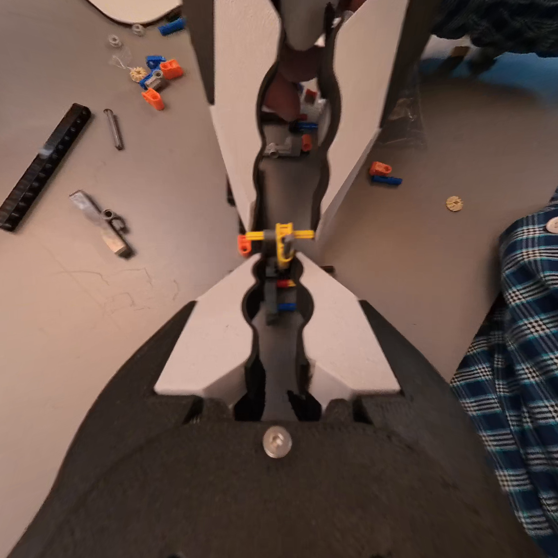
1. I wonder if the spot at pixel (x=528, y=118) is further away from the camera than the small lego assembly at (x=279, y=247).
Yes.
2. Give me the depth of the spot at pixel (x=33, y=158). In inches, please.
Roughly 6.4 inches.
3. From where the camera sits, does the spot at pixel (x=364, y=397) lie nearer than the spot at pixel (x=13, y=436)?
Yes.
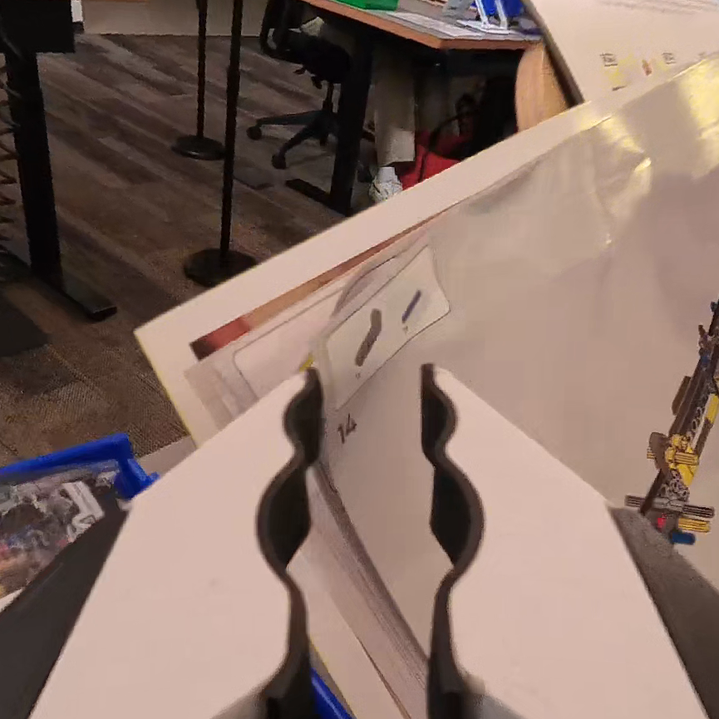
4. I wonder if the spot at pixel (x=579, y=568) is further away from the camera than the open instruction booklet at (x=568, y=338).
No.
5. Give me the depth of the spot at pixel (x=406, y=469). In inches, please.
Roughly 6.8 inches.
6. From where the camera sits, does the spot at pixel (x=94, y=201) lie nearer than the spot at pixel (x=675, y=662)?
No.
